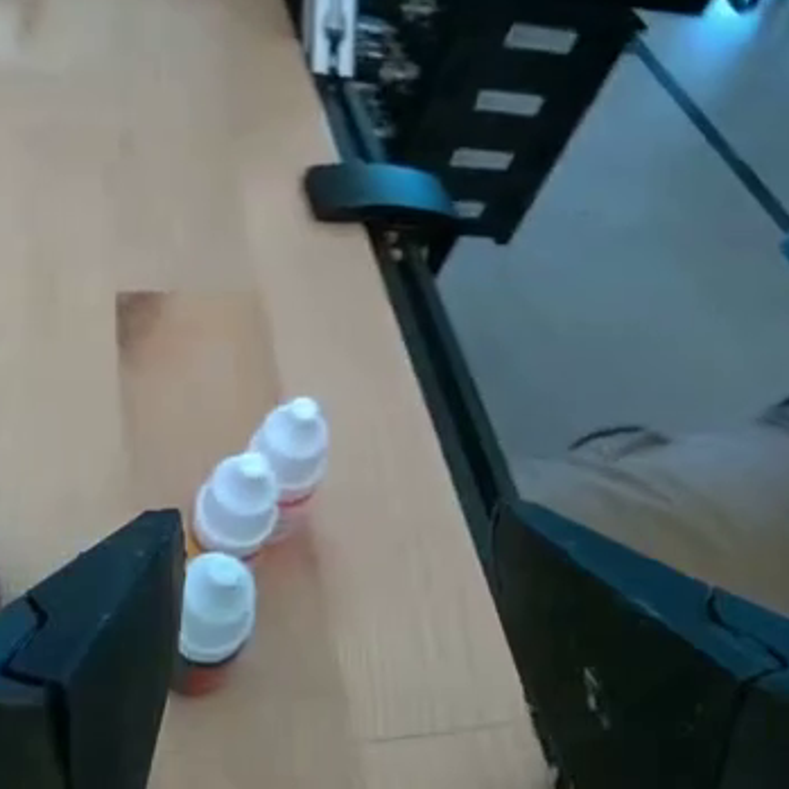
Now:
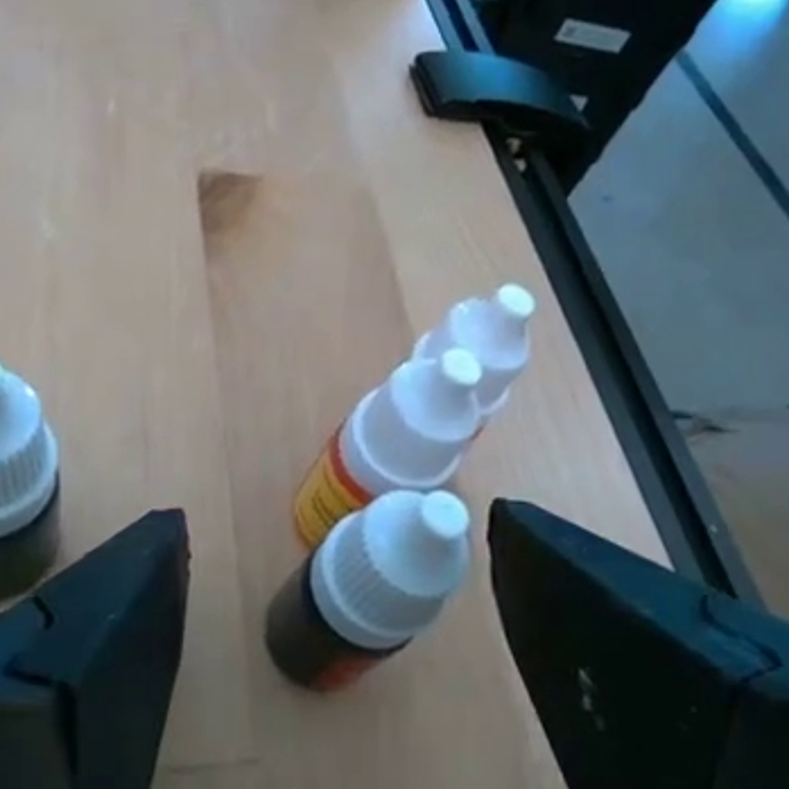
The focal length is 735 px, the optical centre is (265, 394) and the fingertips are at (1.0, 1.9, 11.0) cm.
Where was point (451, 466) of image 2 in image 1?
[266, 530]
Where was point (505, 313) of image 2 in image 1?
[296, 420]
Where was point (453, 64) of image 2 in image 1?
[340, 176]
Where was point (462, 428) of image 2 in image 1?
[261, 505]
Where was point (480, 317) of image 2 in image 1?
[281, 424]
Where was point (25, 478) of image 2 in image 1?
out of view
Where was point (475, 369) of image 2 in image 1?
[265, 464]
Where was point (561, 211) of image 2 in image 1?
[426, 289]
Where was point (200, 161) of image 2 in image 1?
[118, 285]
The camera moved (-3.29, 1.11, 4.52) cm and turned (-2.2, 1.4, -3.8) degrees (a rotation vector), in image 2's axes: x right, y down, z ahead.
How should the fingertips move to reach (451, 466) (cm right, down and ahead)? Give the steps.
Match in image 1: (266, 530)
Lens distortion: small
Corrected for the turn = (266, 530) rotated by (2.2, -1.4, 3.8) degrees = (240, 500)
Parallax in x = 240 - 451 = -211 px
Pixels from centre = 240 - 265 = -25 px
Depth = (focal length * move right - pixels from centre * move ahead) / parallax = (735 * (-3.29) - (-25) * 4.52) / (-211) = (-2418.15 - (-113)) / (-211) = -2305.15 / (-211) = 10.9 cm
Right of the camera = (x - centre x) * depth / focal length = (451 - 265) * 10.9 / 735 = 2.8 cm
Down from the camera = (y - centre y) * depth / focal length = (466 - 394) * 10.9 / 735 = 1.1 cm
Offset = (right, down, depth) - fingertips = (2.8, 1.1, 10.9) - (1.0, 1.9, 11.0) = (1.8, -0.8, -0.1) cm
Would closing now pinch that exact spot? yes
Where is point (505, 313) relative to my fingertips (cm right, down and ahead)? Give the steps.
Match in image 1: (296, 420)
Lens distortion: small
Corrected for the turn = (296, 420) rotated by (2.2, -1.4, 3.8) degrees = (277, 393)
Parallax in x = 277 - 505 = -228 px
Pixels from centre = 277 - 265 = 12 px
Depth = (focal length * move right - pixels from centre * move ahead) / parallax = (735 * (-3.29) - 12 * 4.52) / (-228) = (-2418.15 - 54.24) / (-228) = -2472.39 / (-228) = 10.8 cm
Right of the camera = (x - centre x) * depth / focal length = (505 - 265) * 10.8 / 735 = 3.5 cm
Down from the camera = (y - centre y) * depth / focal length = (313 - 394) * 10.8 / 735 = -1.2 cm
Offset = (right, down, depth) - fingertips = (3.5, -1.2, 10.8) - (1.0, 1.9, 11.0) = (2.5, -3.1, -0.2) cm
Would closing now pinch that exact spot? no
